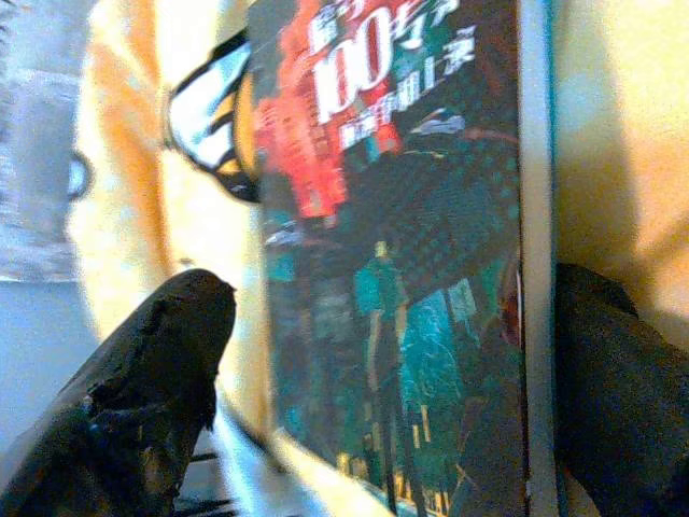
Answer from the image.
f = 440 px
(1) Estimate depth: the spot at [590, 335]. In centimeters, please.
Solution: Approximately 7.3cm.
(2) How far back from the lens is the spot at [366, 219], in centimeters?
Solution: Approximately 11.8cm.
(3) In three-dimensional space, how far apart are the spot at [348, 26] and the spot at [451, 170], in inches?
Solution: Approximately 2.5in.
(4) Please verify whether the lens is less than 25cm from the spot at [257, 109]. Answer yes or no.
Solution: Yes.
